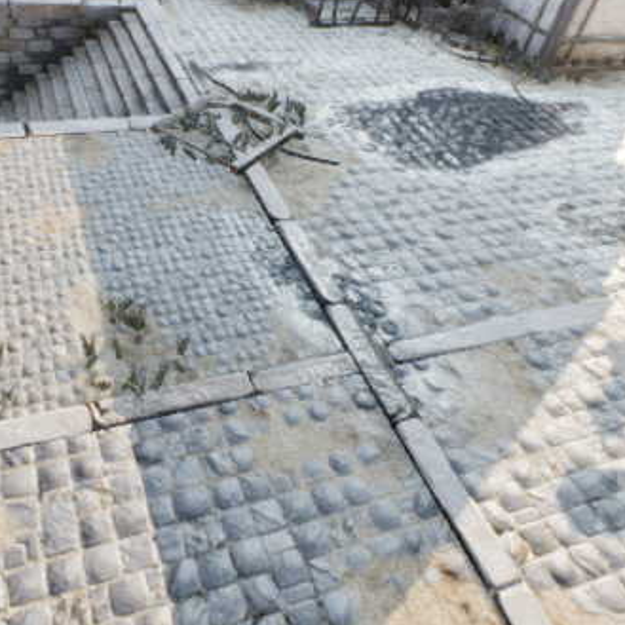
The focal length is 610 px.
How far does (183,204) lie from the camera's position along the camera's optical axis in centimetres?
722

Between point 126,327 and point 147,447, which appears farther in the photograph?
point 126,327

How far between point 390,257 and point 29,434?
4359mm

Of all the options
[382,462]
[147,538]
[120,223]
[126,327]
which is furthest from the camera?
[120,223]

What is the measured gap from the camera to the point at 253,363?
5.79m

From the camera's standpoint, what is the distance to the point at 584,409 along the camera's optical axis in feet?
20.6

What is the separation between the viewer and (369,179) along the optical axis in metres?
8.36

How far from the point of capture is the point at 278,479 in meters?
5.02

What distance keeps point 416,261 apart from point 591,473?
2.78 metres

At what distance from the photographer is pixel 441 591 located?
4741 millimetres

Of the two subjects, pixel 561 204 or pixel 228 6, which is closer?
pixel 561 204

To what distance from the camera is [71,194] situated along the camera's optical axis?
22.7ft

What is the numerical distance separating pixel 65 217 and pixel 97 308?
1.50 m

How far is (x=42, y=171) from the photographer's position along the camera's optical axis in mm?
7095

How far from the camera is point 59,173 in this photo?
23.4ft

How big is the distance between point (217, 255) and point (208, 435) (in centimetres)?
231

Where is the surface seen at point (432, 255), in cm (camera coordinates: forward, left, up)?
(746, -138, 72)

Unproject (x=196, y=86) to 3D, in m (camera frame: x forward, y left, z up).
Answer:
(9.19, 1.86, 3.61)

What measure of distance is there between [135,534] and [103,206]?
12.9ft

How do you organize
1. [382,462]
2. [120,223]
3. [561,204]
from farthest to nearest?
[561,204] → [120,223] → [382,462]

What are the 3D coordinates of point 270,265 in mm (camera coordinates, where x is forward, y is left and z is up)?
(6792, 501, 557)

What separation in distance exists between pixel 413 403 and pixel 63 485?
3.11 metres

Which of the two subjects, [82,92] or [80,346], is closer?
[80,346]
